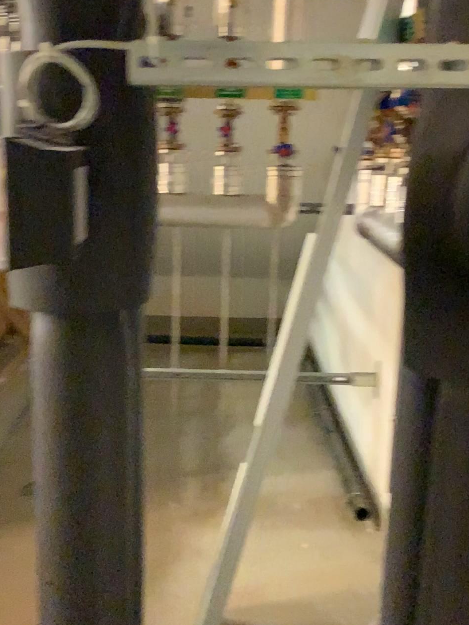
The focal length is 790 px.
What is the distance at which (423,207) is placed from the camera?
42.7 inches

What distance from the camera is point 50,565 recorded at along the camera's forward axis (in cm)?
122

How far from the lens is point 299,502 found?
335 centimetres

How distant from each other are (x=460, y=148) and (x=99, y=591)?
0.87m

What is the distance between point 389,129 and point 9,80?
123 cm

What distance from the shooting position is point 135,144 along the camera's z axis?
43.0 inches

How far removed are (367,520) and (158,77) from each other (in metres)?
2.64

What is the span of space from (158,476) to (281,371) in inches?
64.8

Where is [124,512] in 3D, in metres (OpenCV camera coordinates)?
(-0.18, 0.33, 1.28)

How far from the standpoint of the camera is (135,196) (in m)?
1.11

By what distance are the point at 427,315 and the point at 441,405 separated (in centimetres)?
15

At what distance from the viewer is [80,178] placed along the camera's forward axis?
3.03ft

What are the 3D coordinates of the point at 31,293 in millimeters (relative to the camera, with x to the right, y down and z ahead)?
(-263, -25, 1024)

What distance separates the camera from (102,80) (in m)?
1.04

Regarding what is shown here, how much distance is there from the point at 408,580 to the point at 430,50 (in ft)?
3.35

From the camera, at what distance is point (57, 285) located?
40.3 inches

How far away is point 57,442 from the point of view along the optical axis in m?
1.17

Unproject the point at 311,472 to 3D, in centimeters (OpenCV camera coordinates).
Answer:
(35, 73, 362)
